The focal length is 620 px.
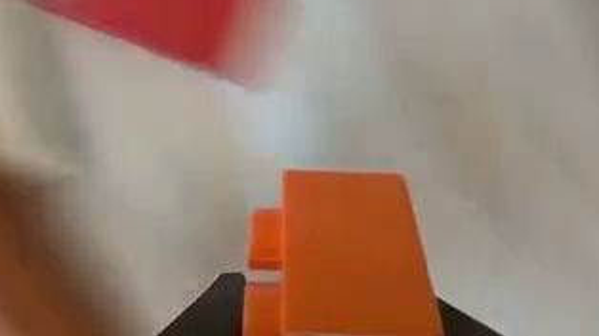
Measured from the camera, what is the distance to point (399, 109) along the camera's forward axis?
172 millimetres

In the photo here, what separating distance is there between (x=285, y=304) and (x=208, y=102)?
4.45 inches

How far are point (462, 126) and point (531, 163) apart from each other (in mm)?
20

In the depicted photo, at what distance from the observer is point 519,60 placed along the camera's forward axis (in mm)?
167

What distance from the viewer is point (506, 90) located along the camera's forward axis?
0.168 m

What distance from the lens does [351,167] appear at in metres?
0.176

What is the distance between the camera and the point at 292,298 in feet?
0.251

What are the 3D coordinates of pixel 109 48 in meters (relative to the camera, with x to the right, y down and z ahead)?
(-0.057, -0.036, 0.183)

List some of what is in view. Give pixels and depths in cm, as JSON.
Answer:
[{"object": "small orange brick", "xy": [330, 306], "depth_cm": 7.5}]

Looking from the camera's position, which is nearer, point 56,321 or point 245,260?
point 56,321

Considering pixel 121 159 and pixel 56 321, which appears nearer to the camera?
pixel 56 321

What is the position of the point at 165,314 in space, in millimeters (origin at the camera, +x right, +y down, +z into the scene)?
(-42, 45, 187)

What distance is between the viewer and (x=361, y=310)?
74 millimetres

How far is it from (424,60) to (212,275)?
87 millimetres

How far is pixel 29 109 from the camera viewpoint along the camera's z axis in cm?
17.2

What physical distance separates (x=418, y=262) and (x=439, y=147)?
0.094m

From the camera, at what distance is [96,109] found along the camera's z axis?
0.185m
